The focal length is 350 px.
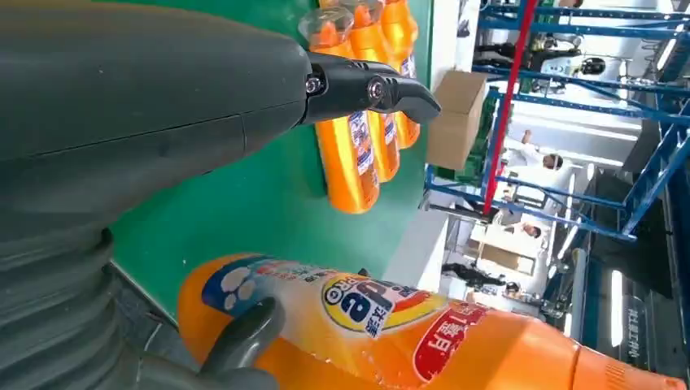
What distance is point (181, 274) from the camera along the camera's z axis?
0.323 meters

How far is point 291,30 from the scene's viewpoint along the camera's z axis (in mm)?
374
